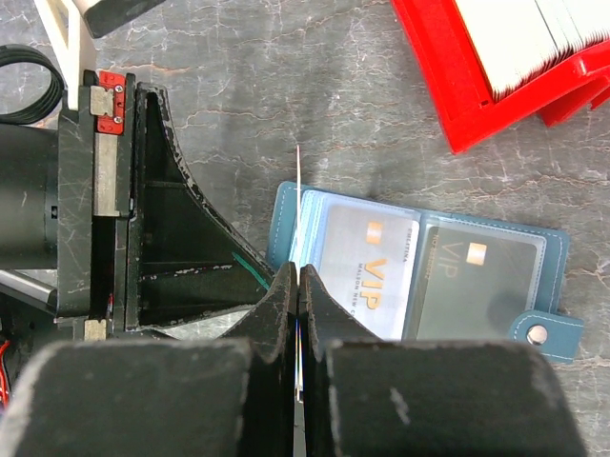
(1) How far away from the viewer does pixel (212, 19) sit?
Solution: 10.3in
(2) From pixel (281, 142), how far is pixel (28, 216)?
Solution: 5.9in
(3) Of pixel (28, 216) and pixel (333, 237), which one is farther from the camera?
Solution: Pixel (333, 237)
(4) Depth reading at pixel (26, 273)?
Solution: 11.4in
